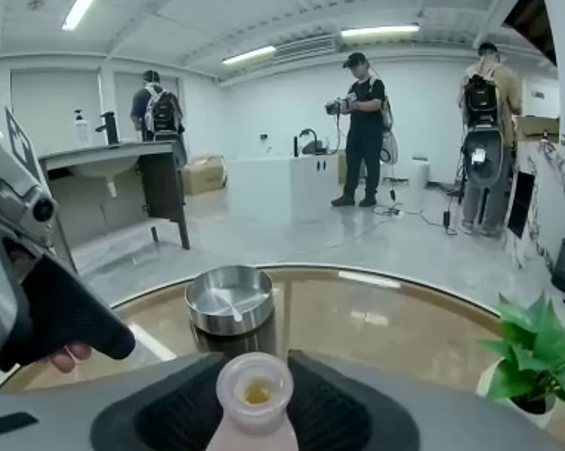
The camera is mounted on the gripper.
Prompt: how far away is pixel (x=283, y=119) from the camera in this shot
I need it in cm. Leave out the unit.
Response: 525

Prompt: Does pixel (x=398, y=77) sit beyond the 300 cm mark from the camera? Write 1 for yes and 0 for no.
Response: 1

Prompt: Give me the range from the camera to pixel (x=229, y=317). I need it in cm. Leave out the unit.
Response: 20

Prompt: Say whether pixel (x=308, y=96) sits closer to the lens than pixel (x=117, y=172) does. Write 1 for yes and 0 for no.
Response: 0

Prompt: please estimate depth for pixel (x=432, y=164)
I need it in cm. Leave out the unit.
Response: 422

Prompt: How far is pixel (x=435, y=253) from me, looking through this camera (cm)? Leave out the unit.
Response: 138

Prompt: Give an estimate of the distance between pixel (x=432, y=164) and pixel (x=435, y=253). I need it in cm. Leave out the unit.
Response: 380

